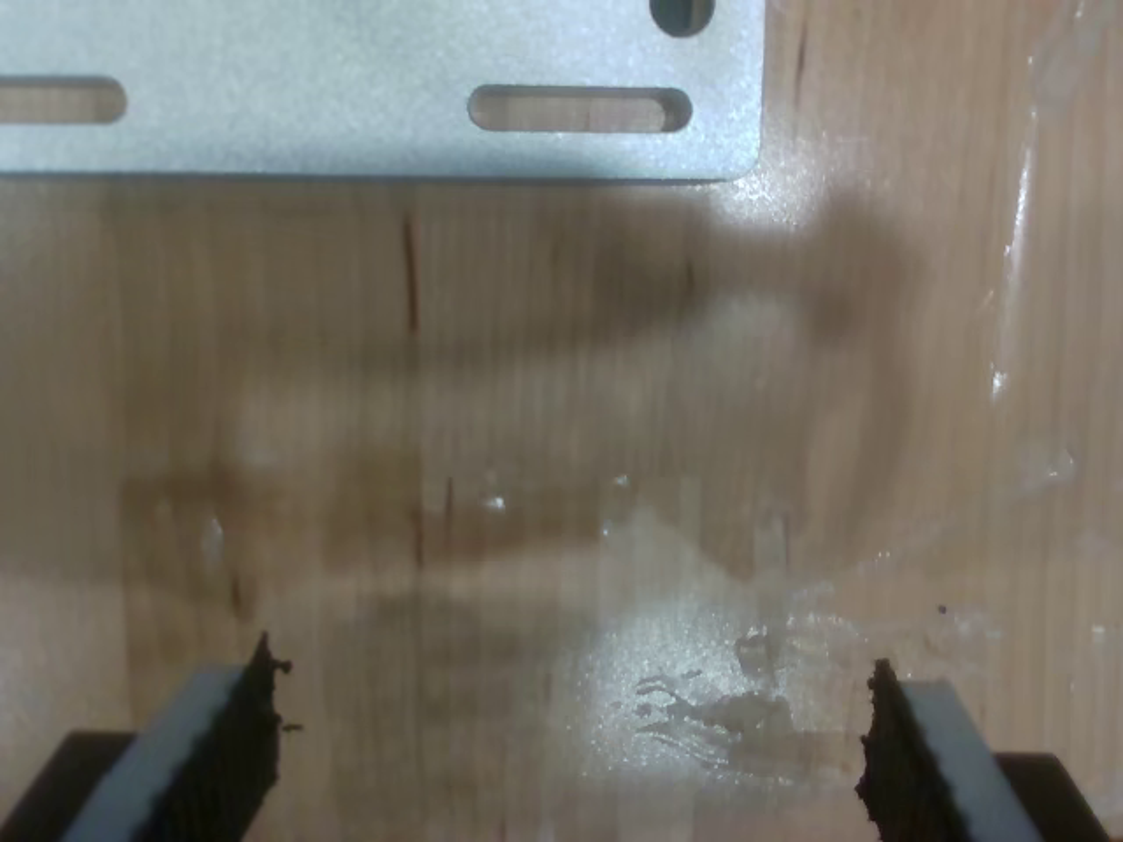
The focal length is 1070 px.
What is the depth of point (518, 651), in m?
0.17
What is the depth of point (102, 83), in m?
0.15
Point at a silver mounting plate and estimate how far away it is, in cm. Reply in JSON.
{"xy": [239, 86], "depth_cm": 15.1}
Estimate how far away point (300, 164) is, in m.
0.15
